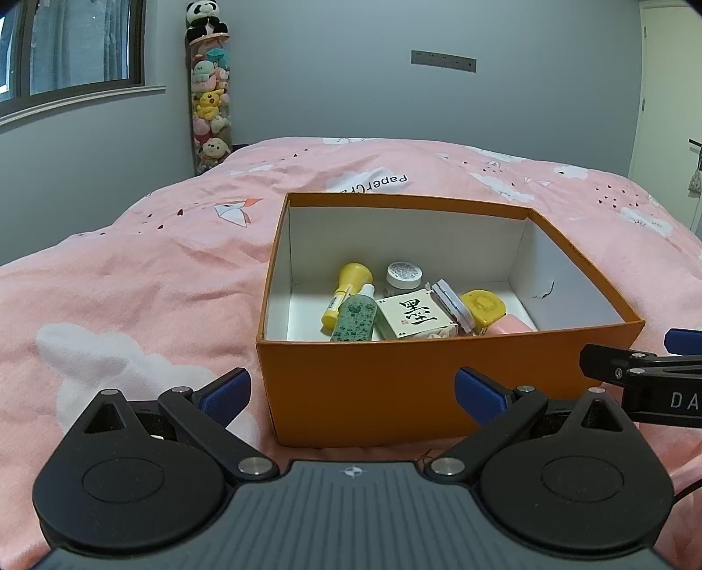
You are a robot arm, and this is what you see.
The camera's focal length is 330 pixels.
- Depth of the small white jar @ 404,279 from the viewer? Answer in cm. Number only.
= 35.2
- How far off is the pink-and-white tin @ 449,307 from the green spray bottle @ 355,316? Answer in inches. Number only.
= 3.8
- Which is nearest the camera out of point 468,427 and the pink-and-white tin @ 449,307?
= point 468,427
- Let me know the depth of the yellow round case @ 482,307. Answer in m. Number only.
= 0.342
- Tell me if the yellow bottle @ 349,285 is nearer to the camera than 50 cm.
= yep
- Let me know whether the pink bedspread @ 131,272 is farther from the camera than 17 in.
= nope
